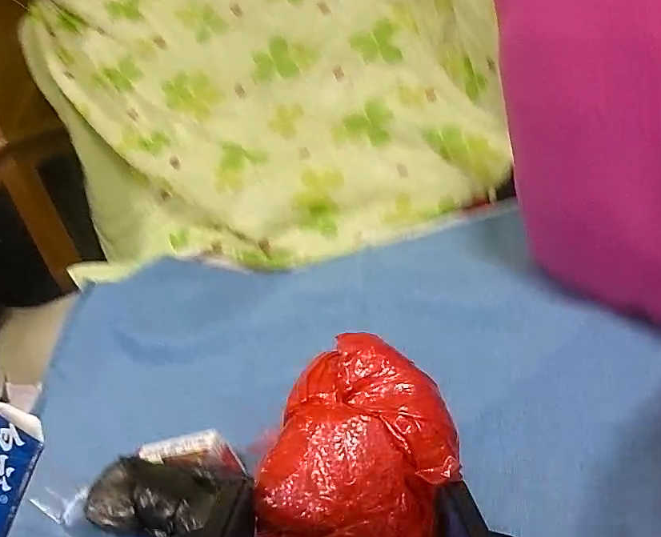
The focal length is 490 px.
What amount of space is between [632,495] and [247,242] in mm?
759

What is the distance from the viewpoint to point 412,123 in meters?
0.844

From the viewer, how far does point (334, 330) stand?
1.661 ft

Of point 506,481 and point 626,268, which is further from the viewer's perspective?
point 626,268

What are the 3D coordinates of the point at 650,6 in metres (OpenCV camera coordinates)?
(0.186, -0.169, 0.220)

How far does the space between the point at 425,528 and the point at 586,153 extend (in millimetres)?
300

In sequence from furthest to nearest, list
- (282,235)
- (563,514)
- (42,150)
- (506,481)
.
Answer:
(42,150) > (282,235) > (506,481) > (563,514)

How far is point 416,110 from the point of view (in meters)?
0.848

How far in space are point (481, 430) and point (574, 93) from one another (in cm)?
24.6

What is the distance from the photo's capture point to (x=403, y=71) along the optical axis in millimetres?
869

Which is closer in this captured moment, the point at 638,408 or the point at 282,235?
the point at 638,408

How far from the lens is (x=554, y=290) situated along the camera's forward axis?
0.429 meters

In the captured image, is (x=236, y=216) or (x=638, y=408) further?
(x=236, y=216)

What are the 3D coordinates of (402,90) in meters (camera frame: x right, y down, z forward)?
(0.128, -0.332, 0.865)

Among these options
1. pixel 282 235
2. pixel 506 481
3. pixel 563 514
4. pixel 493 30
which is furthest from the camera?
pixel 282 235

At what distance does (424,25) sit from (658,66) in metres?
0.672

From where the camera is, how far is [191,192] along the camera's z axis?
2.956 feet

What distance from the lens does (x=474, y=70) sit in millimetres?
763

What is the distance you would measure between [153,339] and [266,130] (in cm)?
49.2

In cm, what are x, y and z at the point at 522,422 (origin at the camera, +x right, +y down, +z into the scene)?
(12.7, 9.8, 29.5)

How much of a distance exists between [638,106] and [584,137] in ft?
0.192

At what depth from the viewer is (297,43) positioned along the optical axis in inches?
35.83

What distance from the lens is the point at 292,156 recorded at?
90.8cm
